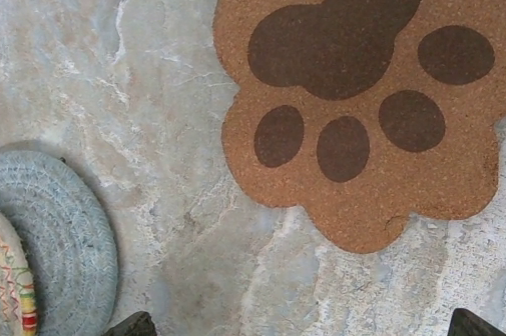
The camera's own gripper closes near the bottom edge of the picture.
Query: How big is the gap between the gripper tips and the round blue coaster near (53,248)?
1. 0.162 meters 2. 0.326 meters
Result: 1.
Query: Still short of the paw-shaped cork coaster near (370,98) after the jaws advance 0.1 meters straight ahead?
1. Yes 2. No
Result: 2.
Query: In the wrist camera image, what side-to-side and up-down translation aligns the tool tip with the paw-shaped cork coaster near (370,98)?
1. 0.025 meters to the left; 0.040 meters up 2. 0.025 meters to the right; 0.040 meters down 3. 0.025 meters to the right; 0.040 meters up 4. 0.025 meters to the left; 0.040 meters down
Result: 3.
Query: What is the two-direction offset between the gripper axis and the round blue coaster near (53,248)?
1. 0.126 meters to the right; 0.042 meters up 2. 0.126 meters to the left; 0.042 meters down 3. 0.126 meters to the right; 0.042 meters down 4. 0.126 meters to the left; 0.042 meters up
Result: 2.
